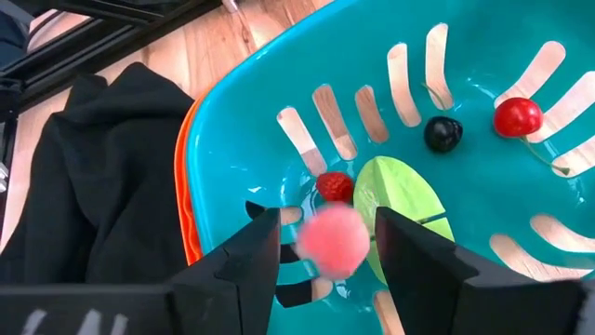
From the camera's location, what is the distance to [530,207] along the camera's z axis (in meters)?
0.18

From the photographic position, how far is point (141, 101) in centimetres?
26.0

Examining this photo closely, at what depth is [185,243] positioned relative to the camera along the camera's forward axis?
0.14 m

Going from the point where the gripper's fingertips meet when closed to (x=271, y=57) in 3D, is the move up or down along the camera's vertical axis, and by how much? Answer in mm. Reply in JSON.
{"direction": "up", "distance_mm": 77}

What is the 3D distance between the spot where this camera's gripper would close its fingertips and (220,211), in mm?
68

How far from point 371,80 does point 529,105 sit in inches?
3.83

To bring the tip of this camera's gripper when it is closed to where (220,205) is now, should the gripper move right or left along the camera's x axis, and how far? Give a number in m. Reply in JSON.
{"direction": "left", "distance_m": 0.053}

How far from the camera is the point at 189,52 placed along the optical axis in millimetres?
326

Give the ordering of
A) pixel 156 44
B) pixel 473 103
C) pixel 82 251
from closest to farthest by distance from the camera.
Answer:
pixel 473 103 < pixel 82 251 < pixel 156 44

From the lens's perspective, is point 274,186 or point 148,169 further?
point 148,169

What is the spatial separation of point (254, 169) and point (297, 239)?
59 mm

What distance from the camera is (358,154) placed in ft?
0.73

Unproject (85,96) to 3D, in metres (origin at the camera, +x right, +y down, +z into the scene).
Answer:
(-0.218, -0.071, 0.298)

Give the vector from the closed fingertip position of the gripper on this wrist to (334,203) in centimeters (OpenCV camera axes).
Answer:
(1.0, 0.6, 10.0)

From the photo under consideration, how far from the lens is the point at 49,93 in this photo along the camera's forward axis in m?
0.36

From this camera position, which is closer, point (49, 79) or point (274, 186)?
point (274, 186)

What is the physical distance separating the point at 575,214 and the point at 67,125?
372 mm

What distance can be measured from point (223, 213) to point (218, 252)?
0.09 meters

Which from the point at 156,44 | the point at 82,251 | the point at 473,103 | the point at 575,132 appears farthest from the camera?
the point at 156,44

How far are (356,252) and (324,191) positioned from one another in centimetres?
6.8

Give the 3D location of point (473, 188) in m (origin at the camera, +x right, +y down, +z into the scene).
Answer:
(0.110, 0.013, 0.194)

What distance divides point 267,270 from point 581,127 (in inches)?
7.99

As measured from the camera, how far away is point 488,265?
6.4 cm

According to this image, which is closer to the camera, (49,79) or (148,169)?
(148,169)

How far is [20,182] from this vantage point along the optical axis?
12.79 inches

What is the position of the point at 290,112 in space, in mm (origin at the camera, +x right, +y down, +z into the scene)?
(-8, -35, 193)

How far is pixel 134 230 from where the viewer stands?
0.23 metres
